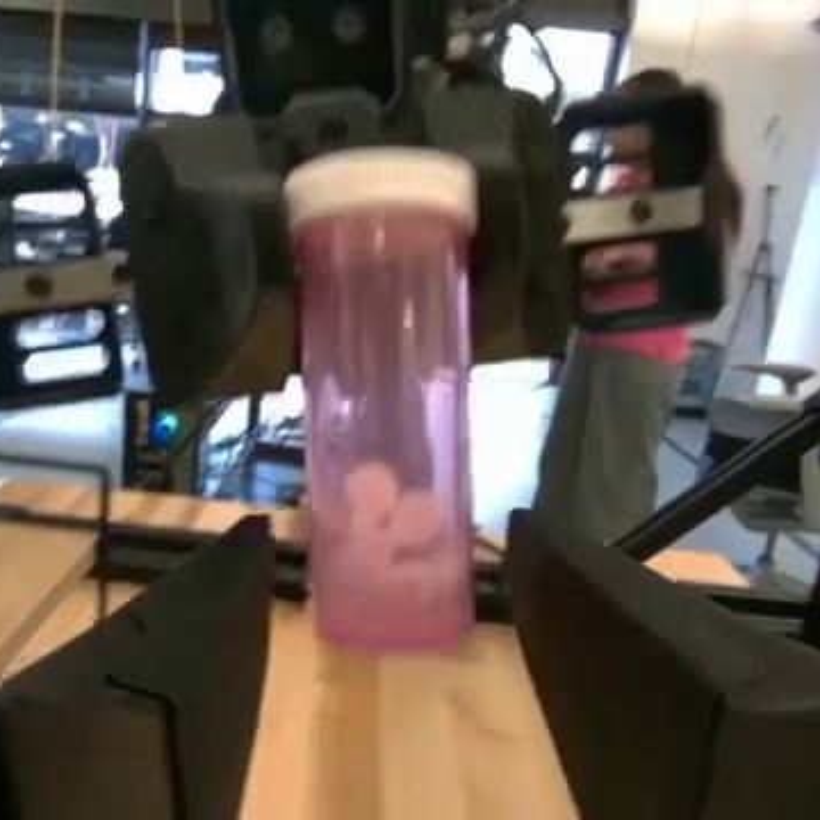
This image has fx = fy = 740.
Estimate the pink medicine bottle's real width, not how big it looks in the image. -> 2.2 centimetres
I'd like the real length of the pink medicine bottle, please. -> 6.6 centimetres
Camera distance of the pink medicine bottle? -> 9.6 centimetres
